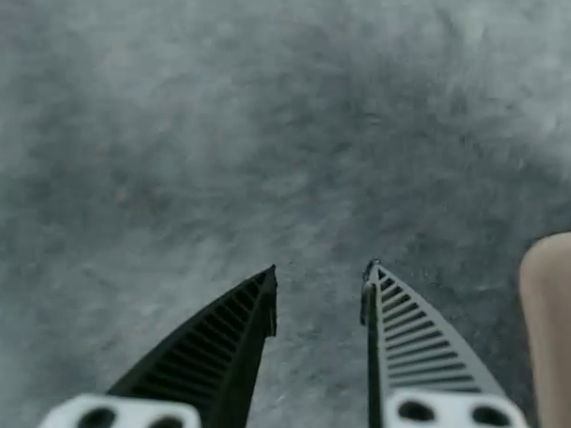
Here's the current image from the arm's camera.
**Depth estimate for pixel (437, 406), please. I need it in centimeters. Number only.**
7

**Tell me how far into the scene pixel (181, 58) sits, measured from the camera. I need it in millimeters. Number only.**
183

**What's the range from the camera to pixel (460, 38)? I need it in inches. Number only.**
7

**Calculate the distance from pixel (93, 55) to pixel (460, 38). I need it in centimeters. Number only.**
15

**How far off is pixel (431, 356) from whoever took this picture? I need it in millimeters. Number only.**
89

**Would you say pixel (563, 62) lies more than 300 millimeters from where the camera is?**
No

